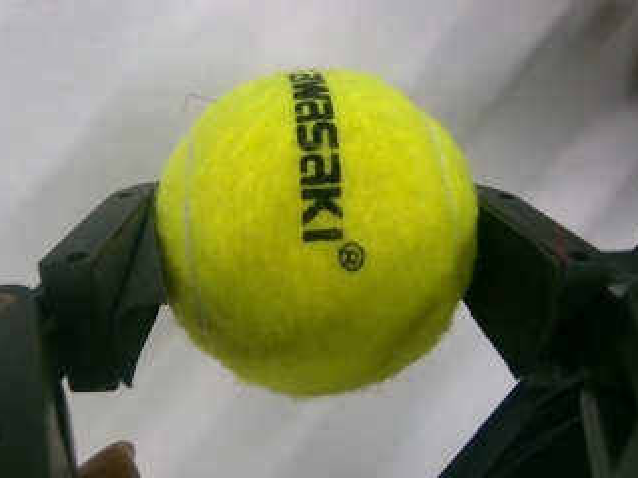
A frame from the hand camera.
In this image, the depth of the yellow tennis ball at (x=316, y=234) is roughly 63 mm.
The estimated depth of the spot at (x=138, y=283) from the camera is 75 mm.
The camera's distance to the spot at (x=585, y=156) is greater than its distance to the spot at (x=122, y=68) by 56 mm.
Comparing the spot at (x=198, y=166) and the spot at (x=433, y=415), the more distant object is the spot at (x=433, y=415).
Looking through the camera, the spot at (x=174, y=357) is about 167 mm away.
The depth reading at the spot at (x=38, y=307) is 64 mm.
